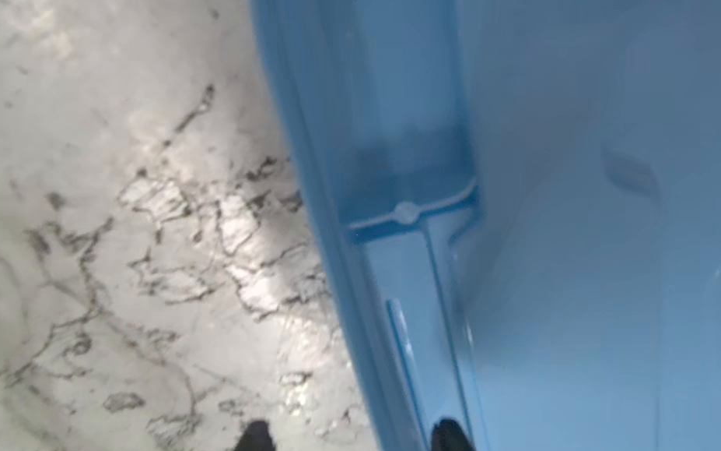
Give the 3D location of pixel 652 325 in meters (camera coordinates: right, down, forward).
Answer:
(0.059, 0.018, 0.110)

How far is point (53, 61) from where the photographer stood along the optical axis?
3.20 inches

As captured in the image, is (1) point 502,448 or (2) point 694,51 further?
(1) point 502,448

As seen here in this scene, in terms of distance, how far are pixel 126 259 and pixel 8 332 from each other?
0.033 meters

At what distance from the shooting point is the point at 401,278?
4.02 inches

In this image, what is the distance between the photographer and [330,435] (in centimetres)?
13.3

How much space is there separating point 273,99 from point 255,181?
0.65 inches

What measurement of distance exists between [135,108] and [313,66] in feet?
0.103

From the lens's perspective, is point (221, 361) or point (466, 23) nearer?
point (466, 23)

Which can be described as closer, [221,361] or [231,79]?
[231,79]

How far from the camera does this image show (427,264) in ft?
0.330

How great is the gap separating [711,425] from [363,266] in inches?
3.53

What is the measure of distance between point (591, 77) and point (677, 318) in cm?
5.3

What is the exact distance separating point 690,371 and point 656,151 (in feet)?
0.170

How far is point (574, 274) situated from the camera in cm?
10.3

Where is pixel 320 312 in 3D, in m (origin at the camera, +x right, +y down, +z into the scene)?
(-0.008, 0.016, 0.112)

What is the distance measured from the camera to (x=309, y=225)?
9.5 cm

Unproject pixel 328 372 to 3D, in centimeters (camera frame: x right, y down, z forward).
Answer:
(-0.7, 3.0, 12.2)

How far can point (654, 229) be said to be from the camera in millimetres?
99

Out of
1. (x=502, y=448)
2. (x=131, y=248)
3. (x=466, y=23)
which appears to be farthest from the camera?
(x=502, y=448)

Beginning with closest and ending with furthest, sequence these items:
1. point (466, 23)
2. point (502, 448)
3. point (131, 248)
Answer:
point (466, 23) → point (131, 248) → point (502, 448)

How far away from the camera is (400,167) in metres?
0.092

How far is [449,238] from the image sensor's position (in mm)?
98
